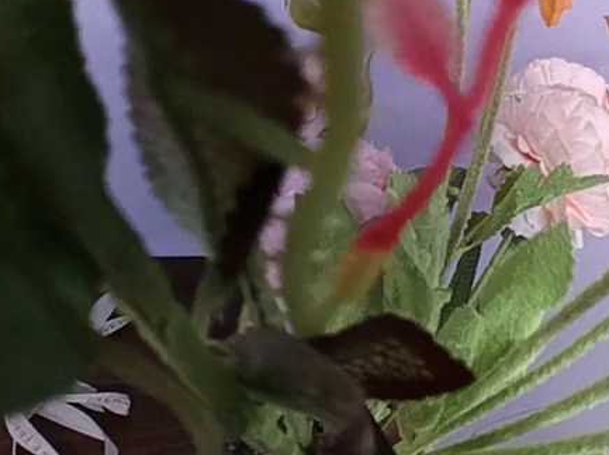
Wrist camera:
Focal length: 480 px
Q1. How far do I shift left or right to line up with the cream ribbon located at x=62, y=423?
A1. 22.7 centimetres left, more or less.

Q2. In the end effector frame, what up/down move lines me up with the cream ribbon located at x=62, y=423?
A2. 31.3 centimetres down.

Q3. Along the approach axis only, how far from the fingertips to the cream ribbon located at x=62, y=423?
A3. It's 19.0 centimetres.

